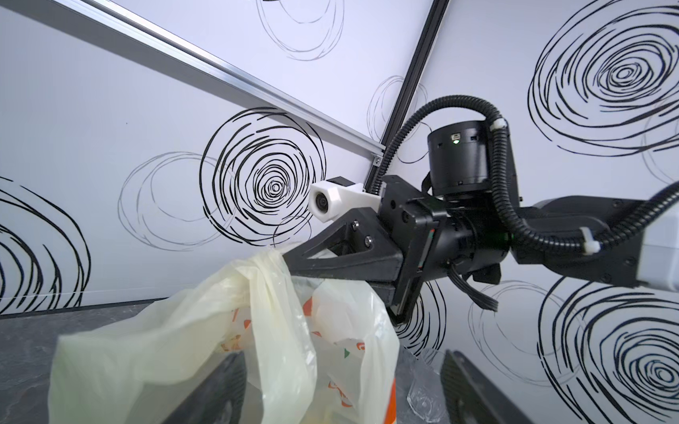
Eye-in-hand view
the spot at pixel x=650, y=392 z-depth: 42.5 cm
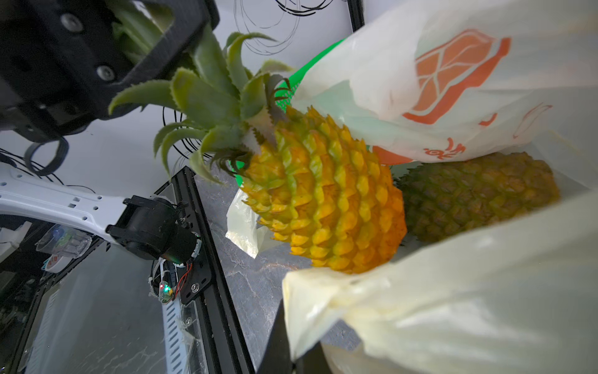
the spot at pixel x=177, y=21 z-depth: 9.9 cm
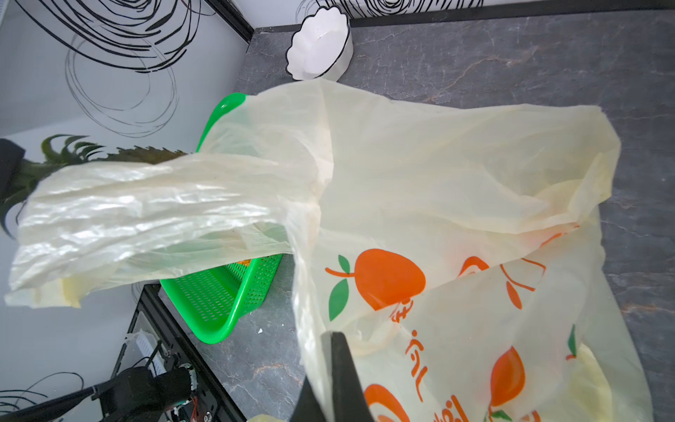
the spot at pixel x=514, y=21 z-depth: 31.9 cm
